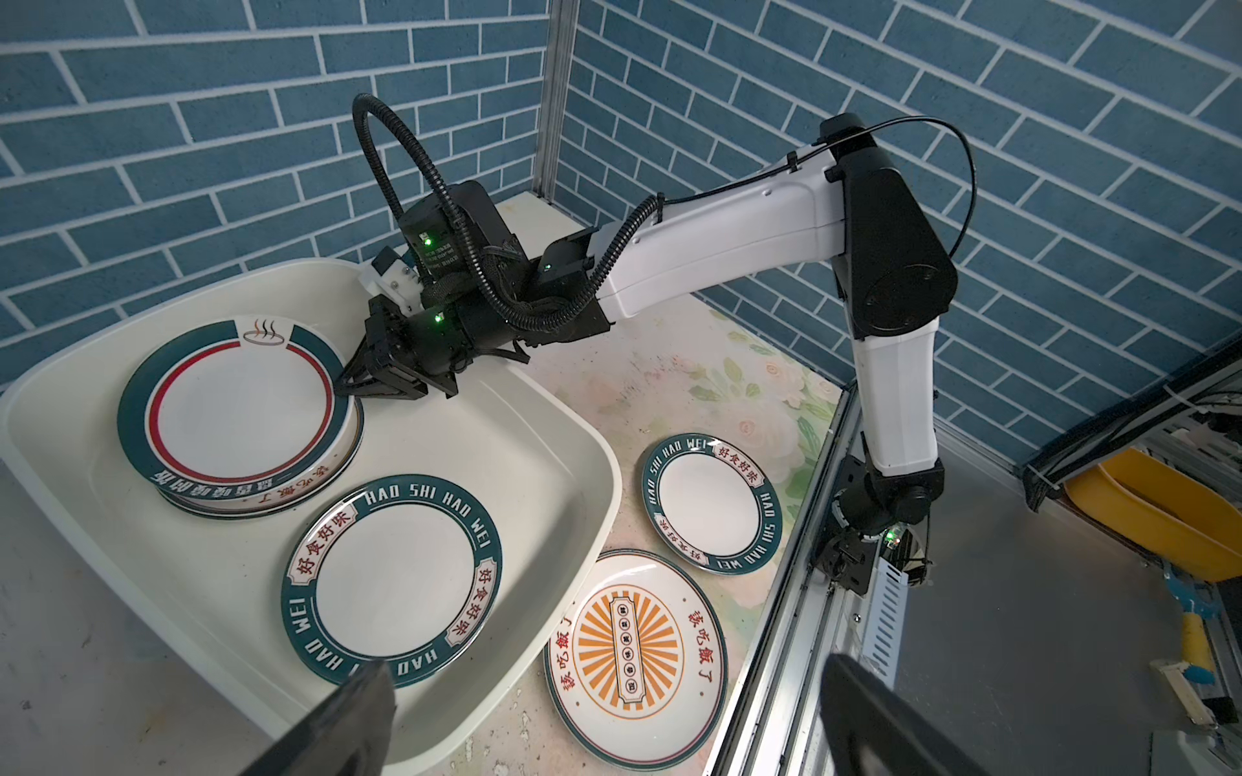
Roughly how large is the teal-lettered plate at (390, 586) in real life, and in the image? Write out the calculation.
True span ≈ 17.6 cm
Opposite edges: (340, 499), (443, 666)
Apparent span = √((443 - 340)² + (666 - 499)²) = 196 px
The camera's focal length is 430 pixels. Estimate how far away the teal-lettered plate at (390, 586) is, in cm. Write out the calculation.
Depth = focal length × true span / apparent span = 430 × 17.6 / 196 = 38.6 cm
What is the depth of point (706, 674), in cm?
42.7
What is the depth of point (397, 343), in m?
0.385
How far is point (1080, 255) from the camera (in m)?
0.555
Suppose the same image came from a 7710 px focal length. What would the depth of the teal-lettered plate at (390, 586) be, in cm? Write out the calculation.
Depth = focal length × true span / apparent span = 7710 × 17.6 / 196 = 692.3 cm
